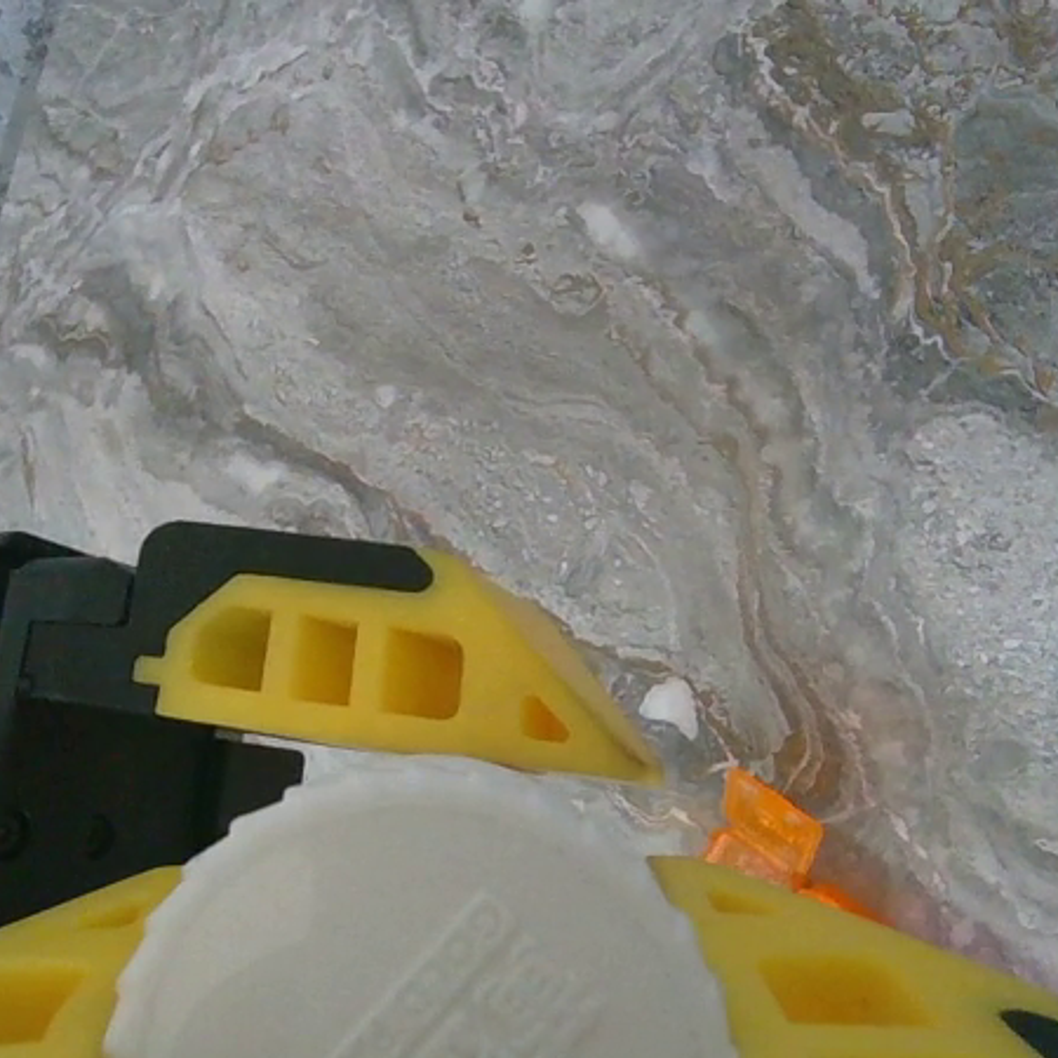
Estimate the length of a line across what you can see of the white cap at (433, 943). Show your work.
True size ≈ 3.6 cm
Edge pixels: (142, 943), (697, 943)
Size in the image = 697 - 142 = 555 px
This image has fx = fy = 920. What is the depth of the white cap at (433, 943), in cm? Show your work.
Depth = focal length × true size / size in the image = 920 × 3.6 / 555 = 6.0 cm
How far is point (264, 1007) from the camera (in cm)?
5.6
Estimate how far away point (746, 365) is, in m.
0.314
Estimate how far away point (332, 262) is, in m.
0.428
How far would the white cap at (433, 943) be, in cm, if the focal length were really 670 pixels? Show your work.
Depth = focal length × true size / size in the image = 670 × 3.6 / 555 = 4.3 cm
